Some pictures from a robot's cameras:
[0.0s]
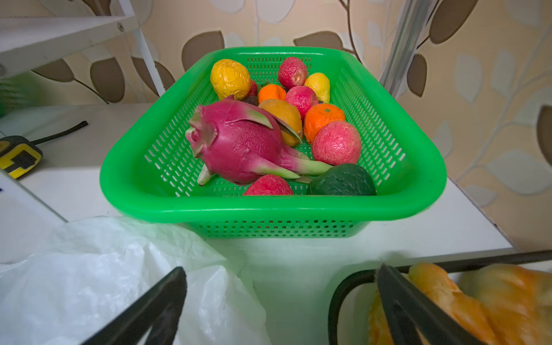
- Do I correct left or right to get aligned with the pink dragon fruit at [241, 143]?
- Hmm, left.
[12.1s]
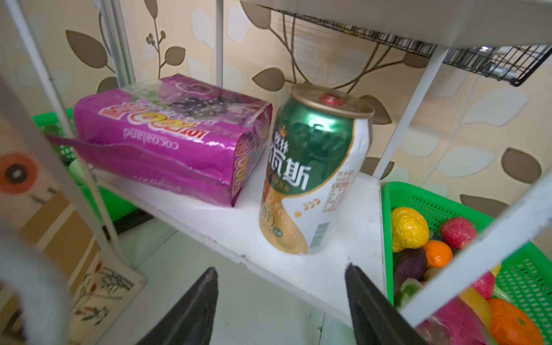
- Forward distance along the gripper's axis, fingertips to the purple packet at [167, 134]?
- Something like 0.080m.
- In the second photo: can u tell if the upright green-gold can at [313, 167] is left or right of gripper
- Right for the upright green-gold can at [313, 167].
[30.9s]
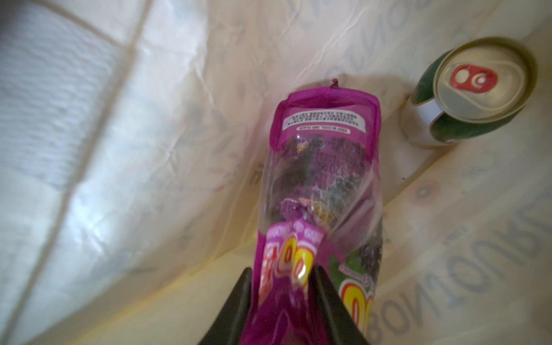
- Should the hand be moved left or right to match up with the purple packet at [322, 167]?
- Should be right.
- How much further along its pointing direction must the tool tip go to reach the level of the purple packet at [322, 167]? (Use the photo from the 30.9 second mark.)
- 0.026m.
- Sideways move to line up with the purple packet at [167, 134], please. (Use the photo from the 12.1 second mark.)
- Looks like 0.086m left.
